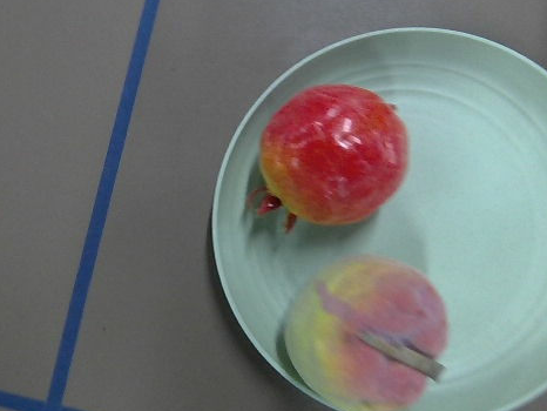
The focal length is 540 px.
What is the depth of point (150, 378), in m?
0.334
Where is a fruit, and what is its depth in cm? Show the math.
Location: (319, 351)
Edge pixels: (331, 403), (399, 263)
Size in pixels = √((399 - 331)² + (403 - 263)²) = 156 px
Physical size ≈ 8.1 cm
Depth = focal length × physical size / size in pixels = 540 × 8.1 / 156 = 28.0 cm
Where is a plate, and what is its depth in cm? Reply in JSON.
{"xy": [490, 214], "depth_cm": 32.1}
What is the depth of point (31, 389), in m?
0.340
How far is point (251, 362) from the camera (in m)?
0.330
